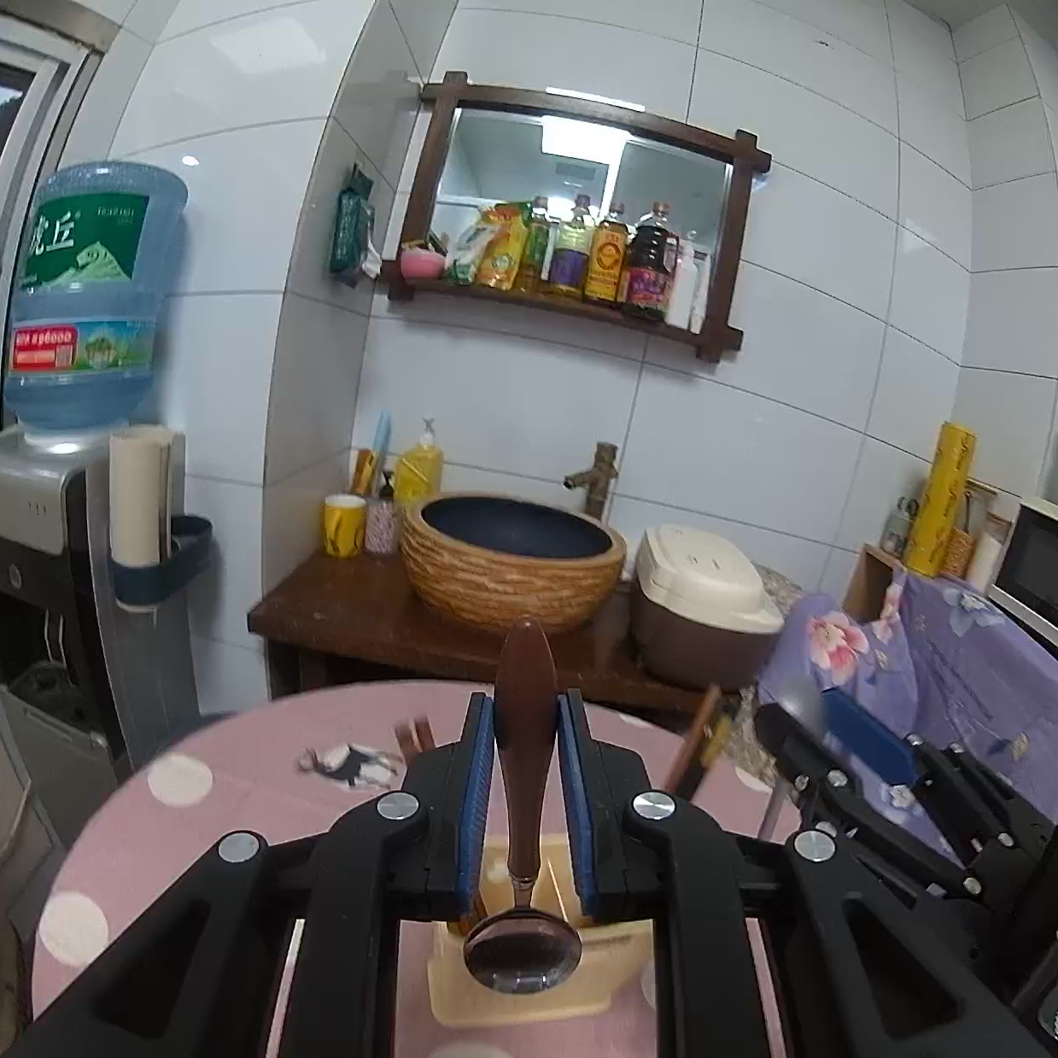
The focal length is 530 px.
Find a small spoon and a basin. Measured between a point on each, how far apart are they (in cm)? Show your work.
Small spoon: pixel (523, 715), depth ≈ 11.4 cm
Basin: pixel (489, 560), depth ≈ 73.4 cm
Offset in the image plane ≈ 7.0 cm
Depth offset = 73.4 - 11.4 = 62.0 cm
Straight-line distance = √(offset in the image plane² + depth offset²) = √(7.0² + 62.0²) = 62.4 cm
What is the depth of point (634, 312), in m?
0.894
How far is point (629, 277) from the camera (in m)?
0.872
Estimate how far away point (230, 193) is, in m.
0.556
